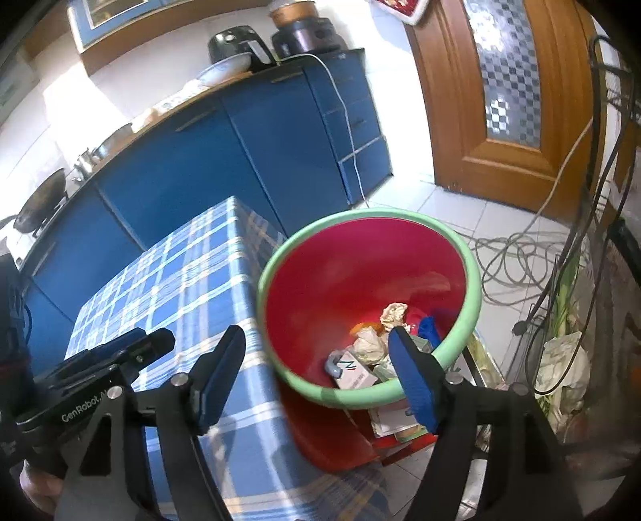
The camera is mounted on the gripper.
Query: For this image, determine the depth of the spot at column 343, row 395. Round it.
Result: 17 cm.
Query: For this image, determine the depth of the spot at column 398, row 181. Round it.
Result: 130 cm.
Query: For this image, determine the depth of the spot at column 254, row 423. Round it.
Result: 15 cm.
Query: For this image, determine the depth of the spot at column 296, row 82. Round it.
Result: 75 cm.
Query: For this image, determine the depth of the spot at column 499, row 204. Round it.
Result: 92 cm.
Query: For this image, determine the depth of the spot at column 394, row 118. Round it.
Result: 106 cm.
